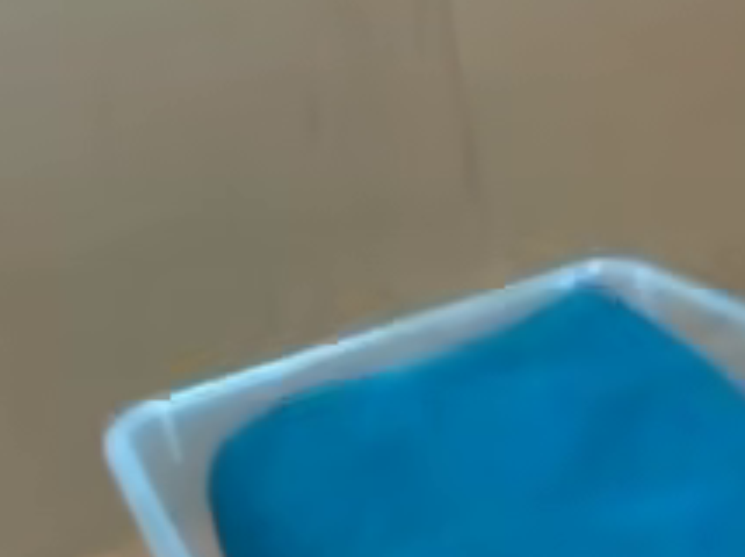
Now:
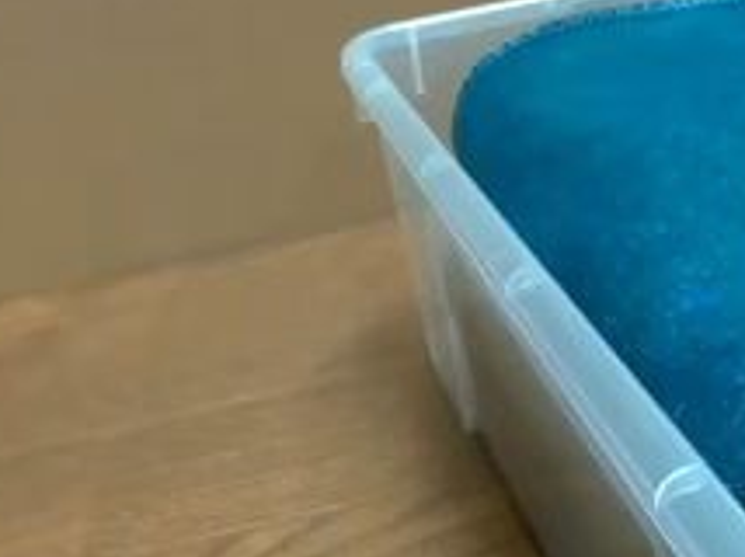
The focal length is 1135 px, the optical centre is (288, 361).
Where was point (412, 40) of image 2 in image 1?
[166, 416]
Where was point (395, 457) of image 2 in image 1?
out of view
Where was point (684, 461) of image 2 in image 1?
out of view
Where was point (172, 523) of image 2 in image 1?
out of view
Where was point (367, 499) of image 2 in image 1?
out of view
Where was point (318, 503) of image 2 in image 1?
out of view
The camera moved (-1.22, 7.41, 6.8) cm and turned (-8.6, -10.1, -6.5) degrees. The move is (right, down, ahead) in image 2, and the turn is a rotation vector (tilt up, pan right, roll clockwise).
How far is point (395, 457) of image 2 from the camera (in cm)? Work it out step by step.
Same point in image 1: out of view, so can't triangulate
Depth by eye ≈ 42.7 cm
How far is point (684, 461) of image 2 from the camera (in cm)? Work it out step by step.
Same point in image 1: out of view, so can't triangulate
Depth by eye ≈ 18.2 cm
